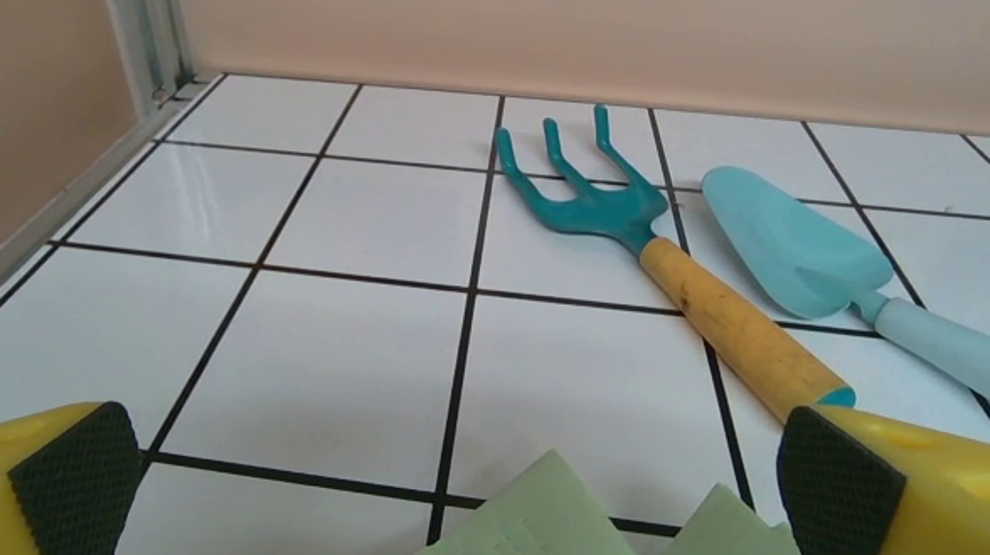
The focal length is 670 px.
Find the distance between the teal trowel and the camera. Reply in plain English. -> That's 11.8 inches.
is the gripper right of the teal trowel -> No.
